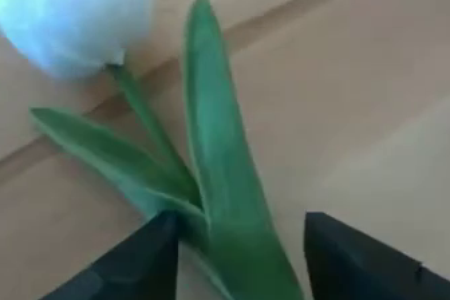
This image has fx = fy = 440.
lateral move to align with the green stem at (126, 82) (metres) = left 0.030
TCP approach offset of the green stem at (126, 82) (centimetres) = 1.6
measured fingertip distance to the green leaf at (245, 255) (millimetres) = 10
